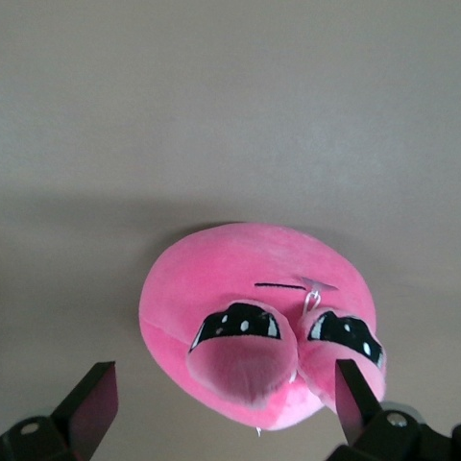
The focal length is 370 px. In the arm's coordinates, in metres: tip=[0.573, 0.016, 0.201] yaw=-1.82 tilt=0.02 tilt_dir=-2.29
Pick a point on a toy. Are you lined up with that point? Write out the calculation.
Toy: pixel (249, 279)
Going straight down, the gripper lands at: (228, 345)
Error right in the image ≈ 0.013 m
Error up in the image ≈ 0.020 m
Image right, in the arm's axes = (cos(yaw), sin(yaw)) = (cos(-1.82), sin(-1.82)) = (-0.247, -0.969)
Image up, in the arm's axes = (-sin(yaw), cos(yaw)) = (0.969, -0.247)
Move = error right × image right + error up × image up = 0.013 × (-0.247, -0.969) + 0.020 × (0.969, -0.247) = (0.016, -0.018) m
Goal = tip + move = (0.573, 0.016) + (0.016, -0.018) = (0.589, -0.002) m
Distance to move = √(0.016² + (-0.018)²) = 0.024 m
Lined up (within 0.02 m)? 0.024 ≥ 0.02, so no
